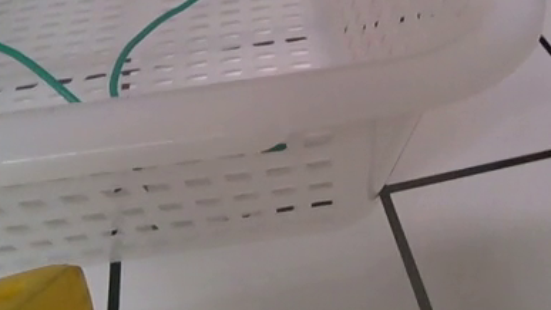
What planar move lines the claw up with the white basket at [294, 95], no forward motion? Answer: Move the gripper 0.7 cm left and 2.4 cm up.
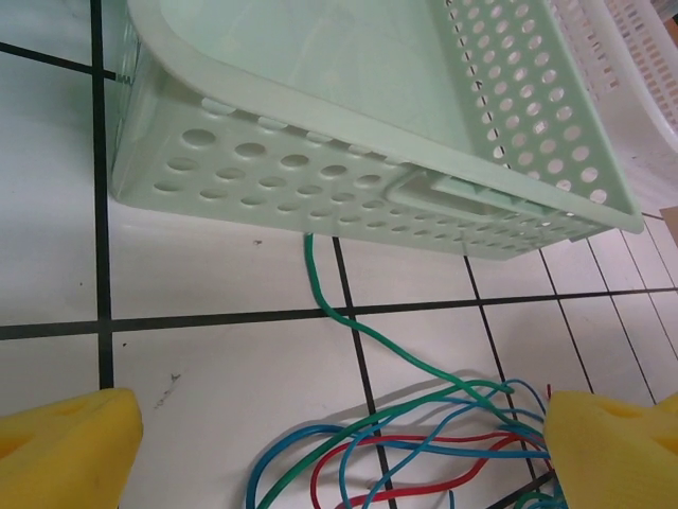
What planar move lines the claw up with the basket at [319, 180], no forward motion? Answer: Move the gripper 0.8 cm left and 3.3 cm up.
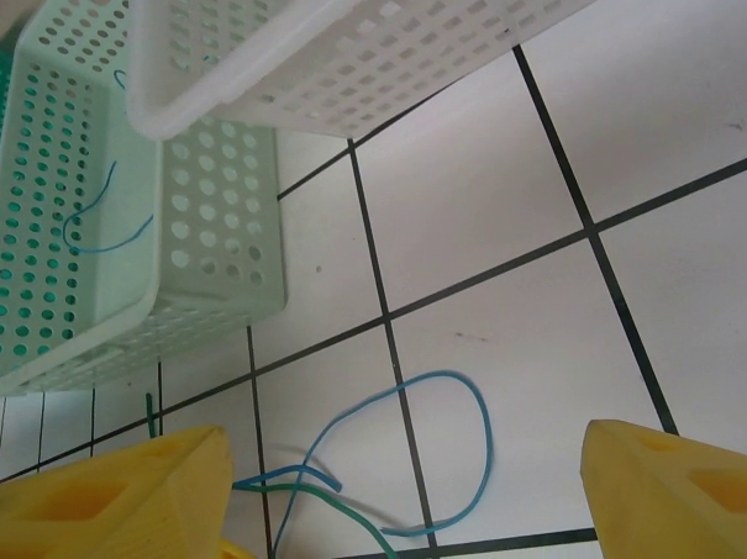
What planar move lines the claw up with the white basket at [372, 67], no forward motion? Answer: Move the gripper 1.2 cm left and 5.7 cm up.
